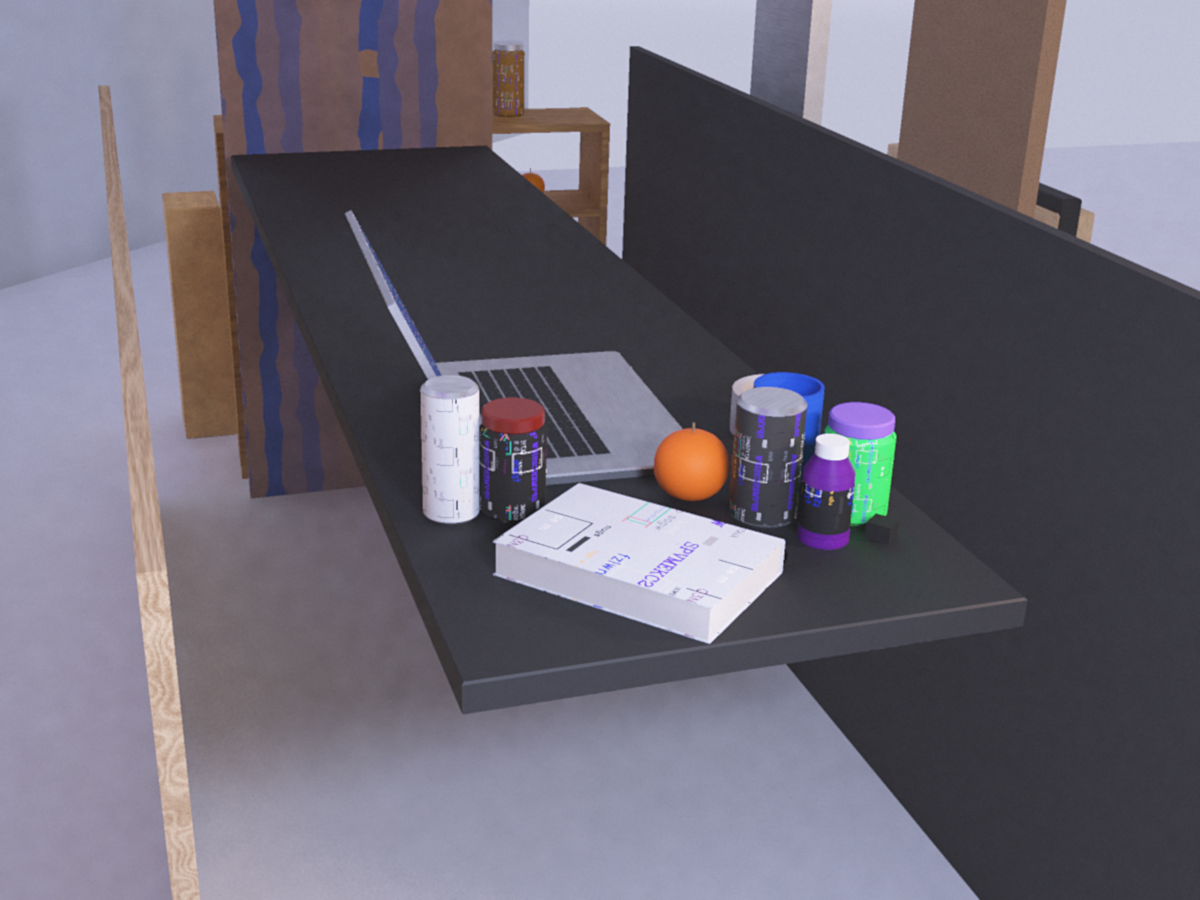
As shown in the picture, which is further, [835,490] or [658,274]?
[658,274]

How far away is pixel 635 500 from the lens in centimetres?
135.4

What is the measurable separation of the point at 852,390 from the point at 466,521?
0.984 meters

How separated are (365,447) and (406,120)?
4.906 ft

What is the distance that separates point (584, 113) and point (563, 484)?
187.3cm

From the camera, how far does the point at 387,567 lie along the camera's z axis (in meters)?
2.818

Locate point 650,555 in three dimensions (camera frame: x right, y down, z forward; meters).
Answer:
(0.044, 0.091, 1.254)

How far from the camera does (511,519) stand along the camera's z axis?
1.370 m

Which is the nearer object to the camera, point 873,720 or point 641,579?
point 641,579

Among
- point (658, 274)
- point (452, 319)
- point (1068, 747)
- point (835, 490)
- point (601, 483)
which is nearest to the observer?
point (835, 490)

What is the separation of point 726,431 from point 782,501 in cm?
24.2

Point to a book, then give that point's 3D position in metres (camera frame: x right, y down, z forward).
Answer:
[641,560], at (0.036, 0.095, 1.245)

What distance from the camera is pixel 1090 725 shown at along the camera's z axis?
1713 millimetres

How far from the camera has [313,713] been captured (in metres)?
2.357

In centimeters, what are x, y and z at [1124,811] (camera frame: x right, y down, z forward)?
(60.2, 41.5, 166.7)

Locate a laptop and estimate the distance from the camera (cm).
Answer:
(572, 391), 166.5 cm

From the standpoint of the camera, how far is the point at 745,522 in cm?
138.3

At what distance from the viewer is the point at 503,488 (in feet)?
4.455

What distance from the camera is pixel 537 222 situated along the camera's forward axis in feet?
7.864
